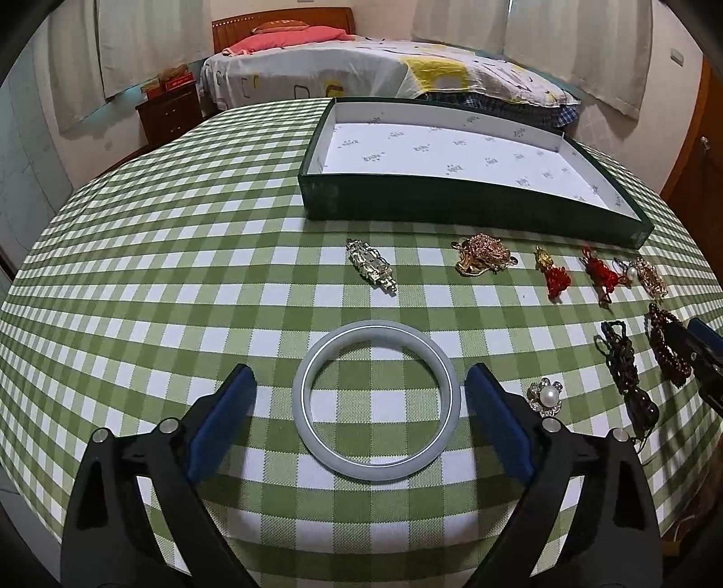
**Question:** Okay, the box at [380, 158] versus the silver brooch at [365, 258]: which one's closer to the camera?
**Answer:** the silver brooch

**Question:** In three-dimensional space, how far apart are the gold brooch at [480, 253] and the silver brooch at [365, 258] in m?
**Answer:** 0.070 meters

**Question:** How wide is the silver brooch at [365, 258] from the gripper's point of view in m?
**Answer:** 0.017 meters

